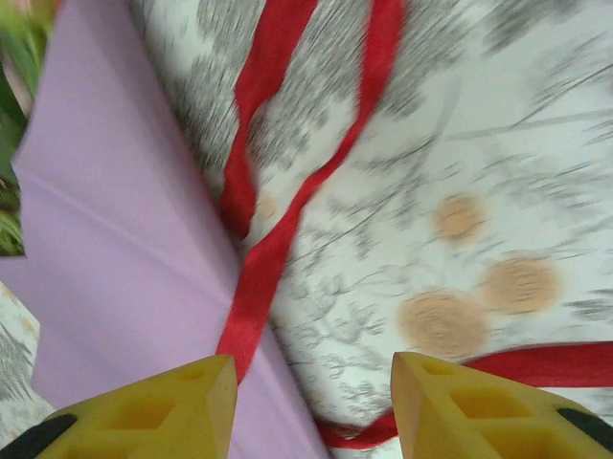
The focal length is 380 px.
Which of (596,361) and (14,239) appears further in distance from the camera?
(14,239)

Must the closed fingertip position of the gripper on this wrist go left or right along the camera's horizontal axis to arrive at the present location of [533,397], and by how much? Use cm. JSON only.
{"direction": "right", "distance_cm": 3.9}

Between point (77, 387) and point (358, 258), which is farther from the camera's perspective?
point (77, 387)

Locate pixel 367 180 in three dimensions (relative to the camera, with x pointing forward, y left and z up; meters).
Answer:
(0.167, -0.026, 0.022)

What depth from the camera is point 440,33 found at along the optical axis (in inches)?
5.33

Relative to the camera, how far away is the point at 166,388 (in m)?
0.07

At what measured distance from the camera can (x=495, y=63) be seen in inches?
5.20

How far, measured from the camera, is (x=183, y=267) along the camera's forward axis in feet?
0.61

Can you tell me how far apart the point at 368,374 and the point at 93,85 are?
0.20 m

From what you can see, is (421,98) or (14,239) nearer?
(421,98)

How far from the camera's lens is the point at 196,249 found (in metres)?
0.18

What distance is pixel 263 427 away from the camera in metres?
0.22

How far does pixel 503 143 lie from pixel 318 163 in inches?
3.01

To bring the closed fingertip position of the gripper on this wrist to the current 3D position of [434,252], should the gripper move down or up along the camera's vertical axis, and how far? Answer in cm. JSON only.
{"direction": "up", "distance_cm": 2.5}

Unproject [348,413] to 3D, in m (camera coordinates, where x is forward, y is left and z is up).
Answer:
(0.227, -0.024, -0.112)

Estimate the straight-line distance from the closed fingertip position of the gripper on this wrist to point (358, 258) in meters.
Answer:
0.10

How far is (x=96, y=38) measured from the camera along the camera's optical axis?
160 millimetres

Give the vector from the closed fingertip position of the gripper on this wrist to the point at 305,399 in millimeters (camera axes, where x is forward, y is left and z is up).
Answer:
(144, 4, -73)

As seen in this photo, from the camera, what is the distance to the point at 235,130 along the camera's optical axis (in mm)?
184

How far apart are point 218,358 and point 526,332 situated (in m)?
0.14

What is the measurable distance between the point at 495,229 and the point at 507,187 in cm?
1.8

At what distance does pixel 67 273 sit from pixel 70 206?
5.3cm

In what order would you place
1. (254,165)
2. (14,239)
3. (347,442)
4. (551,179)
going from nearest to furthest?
(551,179), (254,165), (347,442), (14,239)

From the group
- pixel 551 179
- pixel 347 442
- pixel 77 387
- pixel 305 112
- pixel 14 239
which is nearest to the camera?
pixel 551 179

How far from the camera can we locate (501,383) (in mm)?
71

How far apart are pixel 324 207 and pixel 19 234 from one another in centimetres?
21.6

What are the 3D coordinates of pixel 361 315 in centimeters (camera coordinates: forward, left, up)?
(19.5, -2.7, -4.5)
